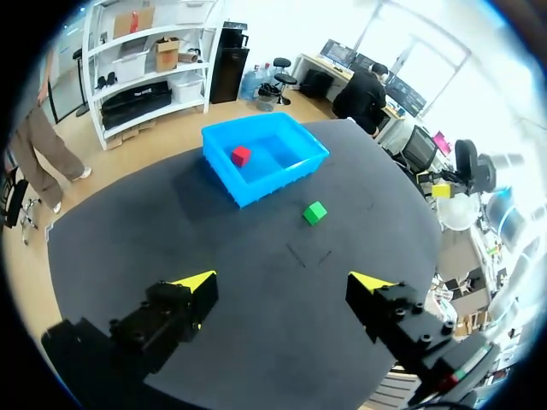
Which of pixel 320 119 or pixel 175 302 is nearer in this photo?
pixel 175 302

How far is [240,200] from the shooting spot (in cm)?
30.2

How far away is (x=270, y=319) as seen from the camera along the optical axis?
237 millimetres

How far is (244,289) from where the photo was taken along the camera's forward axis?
0.251m

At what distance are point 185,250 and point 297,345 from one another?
0.762 ft

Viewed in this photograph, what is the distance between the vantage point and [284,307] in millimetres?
253

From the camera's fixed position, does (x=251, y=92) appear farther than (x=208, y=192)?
Yes

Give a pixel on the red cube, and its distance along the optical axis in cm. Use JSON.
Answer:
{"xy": [241, 155], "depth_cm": 34.1}

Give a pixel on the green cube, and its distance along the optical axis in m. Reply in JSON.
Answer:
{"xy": [315, 213], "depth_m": 0.332}

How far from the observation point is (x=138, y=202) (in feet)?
0.835

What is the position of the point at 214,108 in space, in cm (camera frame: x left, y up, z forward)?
(71.0, 105.3, 158.6)

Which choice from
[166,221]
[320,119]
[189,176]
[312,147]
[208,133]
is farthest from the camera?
[320,119]

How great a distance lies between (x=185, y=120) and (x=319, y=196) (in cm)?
162.3

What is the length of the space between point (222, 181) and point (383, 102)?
6.504 ft

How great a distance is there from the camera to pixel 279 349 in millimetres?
213

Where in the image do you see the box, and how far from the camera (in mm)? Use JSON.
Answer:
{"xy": [273, 181], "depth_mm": 306}

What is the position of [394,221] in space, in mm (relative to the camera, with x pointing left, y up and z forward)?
(-329, -37, 451)

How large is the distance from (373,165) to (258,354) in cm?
64.2

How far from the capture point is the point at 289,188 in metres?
0.381

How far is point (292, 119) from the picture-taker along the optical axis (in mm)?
404
